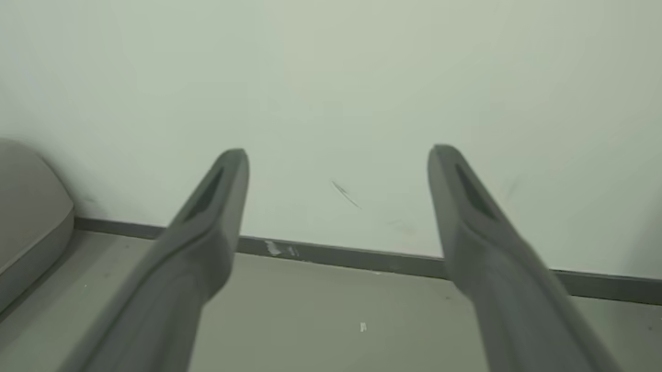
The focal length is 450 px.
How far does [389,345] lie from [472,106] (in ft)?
1.189

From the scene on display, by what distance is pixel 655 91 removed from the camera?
431mm

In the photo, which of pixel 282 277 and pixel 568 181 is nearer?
pixel 568 181

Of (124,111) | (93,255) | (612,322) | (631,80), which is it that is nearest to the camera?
(631,80)

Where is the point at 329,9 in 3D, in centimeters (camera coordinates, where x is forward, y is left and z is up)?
(51.1, 0.0, 20.4)

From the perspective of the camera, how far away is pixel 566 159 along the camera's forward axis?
518 mm

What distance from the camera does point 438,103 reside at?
1.758 feet

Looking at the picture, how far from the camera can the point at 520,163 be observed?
545mm

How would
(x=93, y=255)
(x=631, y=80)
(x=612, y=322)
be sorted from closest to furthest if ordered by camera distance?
(x=631, y=80)
(x=612, y=322)
(x=93, y=255)

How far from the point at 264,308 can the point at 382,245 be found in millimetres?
232

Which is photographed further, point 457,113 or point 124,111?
point 124,111

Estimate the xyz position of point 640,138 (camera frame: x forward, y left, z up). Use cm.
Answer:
(46.8, -31.6, 4.9)

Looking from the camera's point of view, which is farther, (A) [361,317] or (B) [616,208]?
(A) [361,317]

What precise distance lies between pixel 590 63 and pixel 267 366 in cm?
58.3

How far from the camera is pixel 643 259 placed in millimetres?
567

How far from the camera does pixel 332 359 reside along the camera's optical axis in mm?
680

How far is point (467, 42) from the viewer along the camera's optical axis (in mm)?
473

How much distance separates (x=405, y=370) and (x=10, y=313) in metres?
0.846

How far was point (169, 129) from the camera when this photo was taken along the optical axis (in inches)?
30.47

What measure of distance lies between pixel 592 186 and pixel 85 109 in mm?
834

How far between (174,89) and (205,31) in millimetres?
140

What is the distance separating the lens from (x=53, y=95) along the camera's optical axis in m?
0.848

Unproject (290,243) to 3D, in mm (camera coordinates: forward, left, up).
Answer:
(845, 74, -105)
